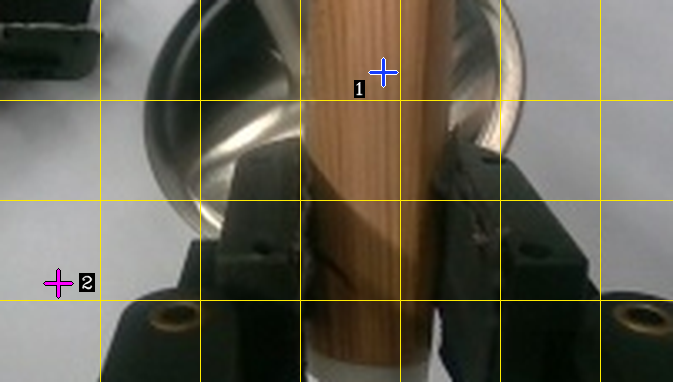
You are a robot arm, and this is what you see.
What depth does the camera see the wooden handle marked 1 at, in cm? approx. 9.6 centimetres
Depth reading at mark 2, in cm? approx. 27.4 centimetres
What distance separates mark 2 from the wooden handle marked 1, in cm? approx. 21.6 centimetres
